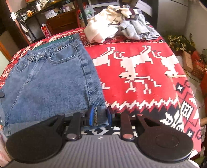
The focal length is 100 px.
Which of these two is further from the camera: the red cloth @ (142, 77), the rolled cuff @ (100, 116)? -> the red cloth
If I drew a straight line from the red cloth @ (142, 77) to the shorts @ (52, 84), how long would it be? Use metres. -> 0.224 metres
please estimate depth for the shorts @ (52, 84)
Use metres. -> 0.231 metres
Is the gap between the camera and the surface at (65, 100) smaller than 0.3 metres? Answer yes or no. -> yes
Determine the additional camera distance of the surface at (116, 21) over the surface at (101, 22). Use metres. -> 0.041 metres
